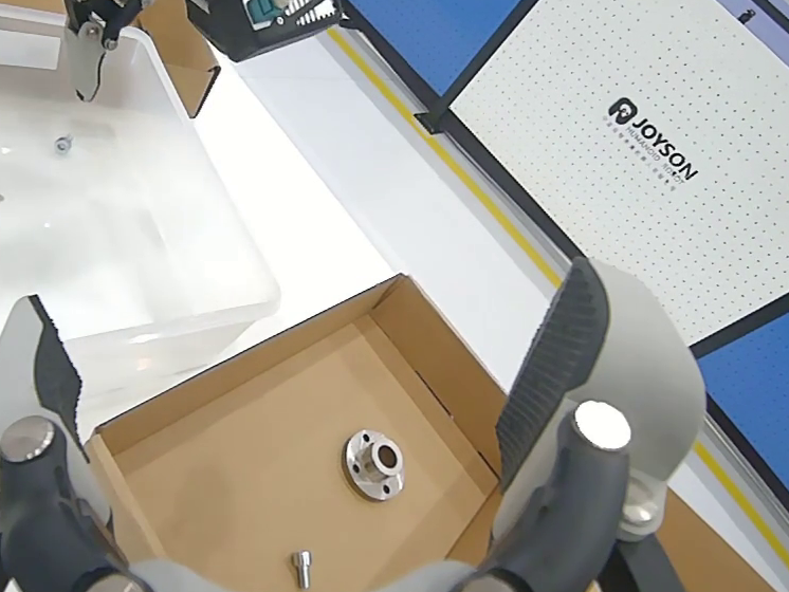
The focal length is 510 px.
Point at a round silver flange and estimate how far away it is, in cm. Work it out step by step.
Location: (371, 461)
Opposite edges: (344, 471), (403, 460)
Apparent size = √((403 − 344)² + (471 − 460)²) = 60 px
True size ≈ 4.6 cm
Depth = focal length × true size ÷ apparent size = 510 × 4.6 ÷ 60 = 39.1 cm
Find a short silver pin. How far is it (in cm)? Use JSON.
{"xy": [299, 568], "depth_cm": 31.4}
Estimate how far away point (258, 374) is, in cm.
38.4
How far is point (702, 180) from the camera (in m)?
1.134
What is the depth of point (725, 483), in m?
1.580
